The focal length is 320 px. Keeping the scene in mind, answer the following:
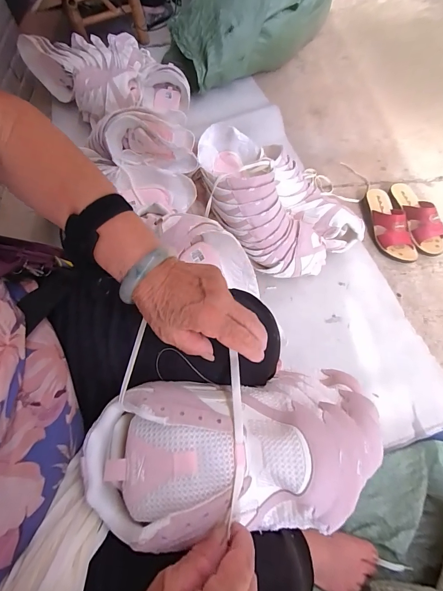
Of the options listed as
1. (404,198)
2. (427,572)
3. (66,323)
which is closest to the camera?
(66,323)

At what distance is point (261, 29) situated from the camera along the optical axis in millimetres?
946

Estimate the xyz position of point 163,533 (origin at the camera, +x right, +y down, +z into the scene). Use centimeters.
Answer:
(-4.6, 17.2, 27.7)

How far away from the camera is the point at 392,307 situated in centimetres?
84.2

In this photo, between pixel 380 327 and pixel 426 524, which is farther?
pixel 380 327

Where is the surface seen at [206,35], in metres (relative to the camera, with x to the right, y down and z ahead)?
(-0.052, -0.881, 0.946)

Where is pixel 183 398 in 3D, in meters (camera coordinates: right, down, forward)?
(-0.037, 0.090, 0.321)

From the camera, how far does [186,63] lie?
108.6 centimetres

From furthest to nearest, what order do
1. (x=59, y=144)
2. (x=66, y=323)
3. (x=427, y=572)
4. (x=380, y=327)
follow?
(x=380, y=327), (x=427, y=572), (x=66, y=323), (x=59, y=144)

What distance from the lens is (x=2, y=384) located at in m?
0.24

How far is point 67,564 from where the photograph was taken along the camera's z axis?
0.29 metres

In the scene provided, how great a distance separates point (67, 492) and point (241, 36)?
1.27 metres

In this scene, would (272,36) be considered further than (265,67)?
No

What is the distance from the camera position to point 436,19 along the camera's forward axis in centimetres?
134.8

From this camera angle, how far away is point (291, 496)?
1.016 ft

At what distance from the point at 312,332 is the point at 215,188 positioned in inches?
16.27

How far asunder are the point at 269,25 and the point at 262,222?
0.76 meters

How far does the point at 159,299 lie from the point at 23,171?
0.17 m

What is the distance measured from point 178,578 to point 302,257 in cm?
59.9

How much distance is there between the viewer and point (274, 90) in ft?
3.78

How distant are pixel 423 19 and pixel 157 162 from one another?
1.59 m

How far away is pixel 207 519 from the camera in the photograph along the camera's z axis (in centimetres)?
28.7

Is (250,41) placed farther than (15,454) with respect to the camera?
Yes
